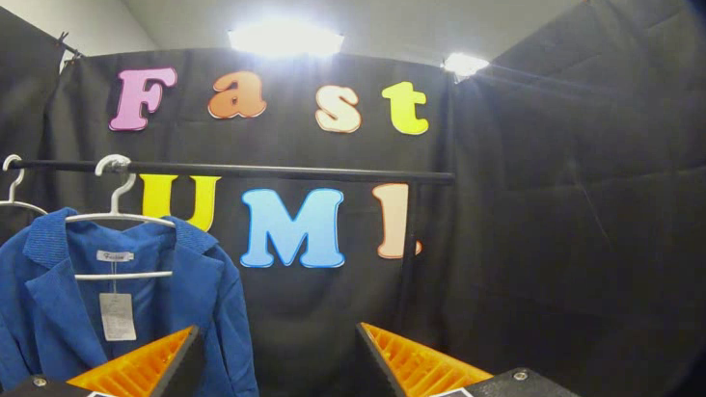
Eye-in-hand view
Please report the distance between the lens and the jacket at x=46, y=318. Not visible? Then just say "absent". The distance between the lens and the jacket at x=46, y=318 is 0.199 m.
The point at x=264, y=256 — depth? From the lens, the point at x=264, y=256 is about 0.979 m away.
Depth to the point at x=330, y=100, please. The depth of the point at x=330, y=100 is 1.198 m.
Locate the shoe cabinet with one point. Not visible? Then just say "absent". absent
